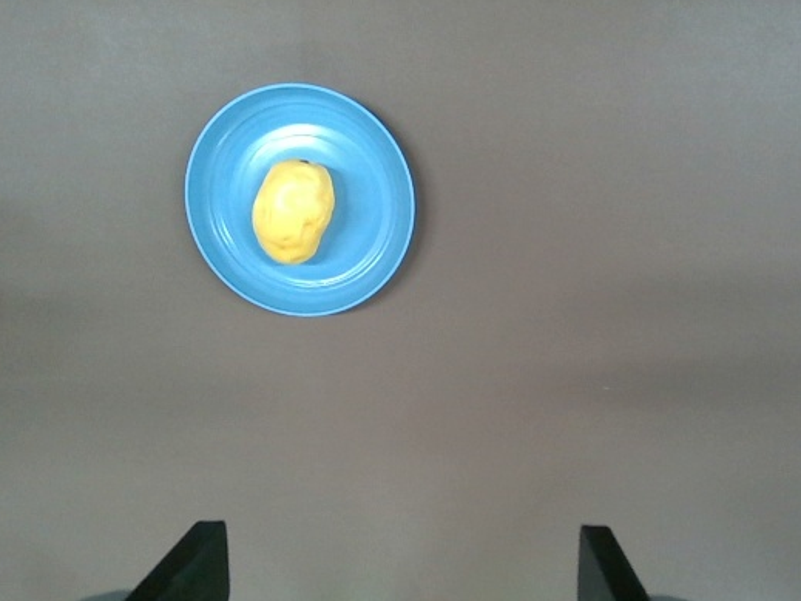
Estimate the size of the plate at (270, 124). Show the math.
Actual size: about 20.3 cm
Edge pixels: (300, 84), (300, 315)
Size in the image = 315 - 84 = 231 px
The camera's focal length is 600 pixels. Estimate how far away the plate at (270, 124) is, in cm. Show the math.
Distance = focal length * actual size / size in the image = 600 * 20.3 / 231 = 52.7 cm
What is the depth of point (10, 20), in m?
0.50
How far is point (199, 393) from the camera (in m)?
0.60
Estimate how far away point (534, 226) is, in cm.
54.6
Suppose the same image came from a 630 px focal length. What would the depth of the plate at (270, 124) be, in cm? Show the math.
Distance = focal length * actual size / size in the image = 630 * 20.3 / 231 = 55.4 cm
